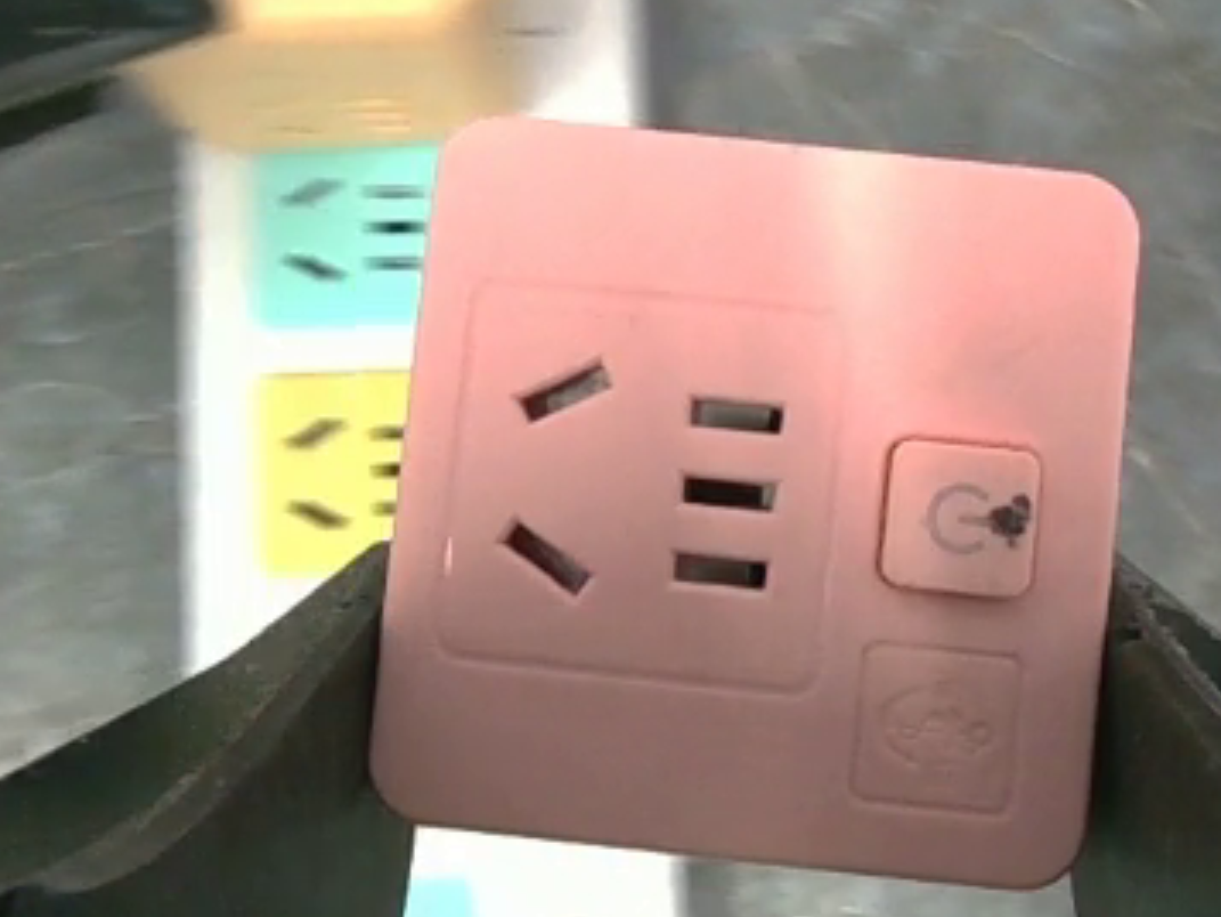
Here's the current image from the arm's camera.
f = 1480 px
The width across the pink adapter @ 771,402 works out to 0.058 m.
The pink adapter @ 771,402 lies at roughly 0.120 m from the camera.
